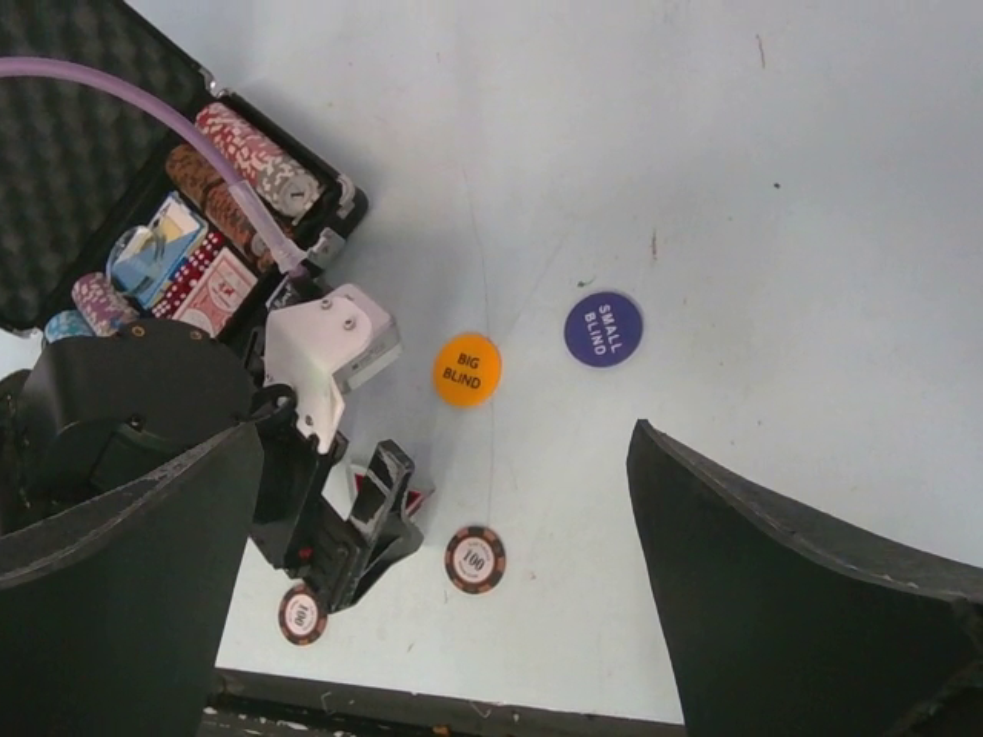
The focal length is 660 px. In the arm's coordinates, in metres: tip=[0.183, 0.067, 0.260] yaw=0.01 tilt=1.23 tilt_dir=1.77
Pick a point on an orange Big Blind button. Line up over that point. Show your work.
Orange Big Blind button: pixel (467, 364)
Going straight down, the gripper lands at: (653, 515)
Offset right in the image: about -0.112 m
Offset up in the image: about 0.102 m
Image right, in the arm's axes = (cos(yaw), sin(yaw)) = (cos(0.01), sin(0.01)) = (1.000, 0.010)
Image up, in the arm's axes = (-sin(yaw), cos(yaw)) = (-0.010, 1.000)
Move = offset right * image right + offset up * image up = -0.112 * (1.000, 0.010) + 0.102 * (-0.010, 1.000) = (-0.113, 0.101) m
Target = tip + move = (0.183, 0.067) + (-0.113, 0.101) = (0.070, 0.168) m
Distance to move = sqrt((-0.113)^2 + 0.101^2) = 0.152 m
Lined up before moving (within 0.02 m)? 0.152 >= 0.02, so no
